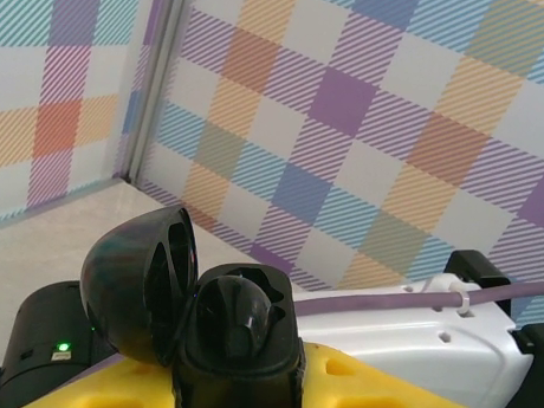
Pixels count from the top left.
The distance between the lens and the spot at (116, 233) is 7.9 cm.
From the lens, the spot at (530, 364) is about 22.8 cm away.
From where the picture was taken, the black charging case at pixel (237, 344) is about 6.9 cm away.
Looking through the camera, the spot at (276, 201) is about 85.8 cm away.
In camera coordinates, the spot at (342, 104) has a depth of 76.4 cm.
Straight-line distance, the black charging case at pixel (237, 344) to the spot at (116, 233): 2.9 cm.
